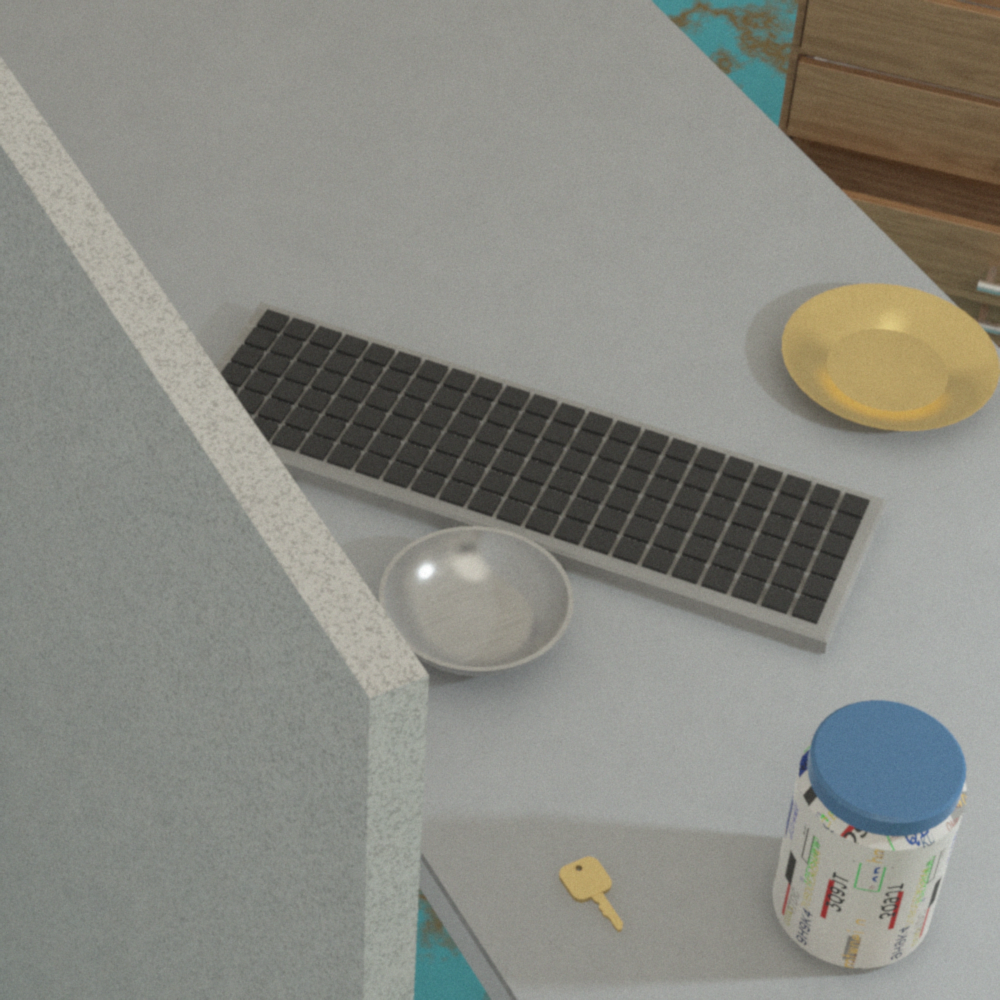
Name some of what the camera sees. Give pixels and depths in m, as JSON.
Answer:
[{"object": "bowl", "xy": [477, 600], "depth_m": 1.505}, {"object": "keyboard", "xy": [554, 476], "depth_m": 1.563}]

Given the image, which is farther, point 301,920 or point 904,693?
point 904,693

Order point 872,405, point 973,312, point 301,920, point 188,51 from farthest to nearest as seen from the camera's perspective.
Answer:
1. point 973,312
2. point 188,51
3. point 872,405
4. point 301,920

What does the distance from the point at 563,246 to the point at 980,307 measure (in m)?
1.028

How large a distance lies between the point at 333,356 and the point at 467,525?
0.547 ft

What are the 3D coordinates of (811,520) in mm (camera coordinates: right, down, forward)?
(192, 13, 1548)

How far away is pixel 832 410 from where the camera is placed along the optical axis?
1.618m

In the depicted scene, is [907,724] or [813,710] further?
[813,710]

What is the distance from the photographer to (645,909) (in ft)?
4.461

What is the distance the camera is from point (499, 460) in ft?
5.154

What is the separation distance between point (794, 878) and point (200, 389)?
1.936 feet

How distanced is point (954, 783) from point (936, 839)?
30mm

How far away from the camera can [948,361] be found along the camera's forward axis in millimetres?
1674

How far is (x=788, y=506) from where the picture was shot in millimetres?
1556

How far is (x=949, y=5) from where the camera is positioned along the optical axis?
2427mm

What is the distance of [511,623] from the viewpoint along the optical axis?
1.494m

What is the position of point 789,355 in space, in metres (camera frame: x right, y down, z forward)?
(0.190, -0.095, 1.654)

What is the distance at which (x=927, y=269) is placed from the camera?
257.1 centimetres
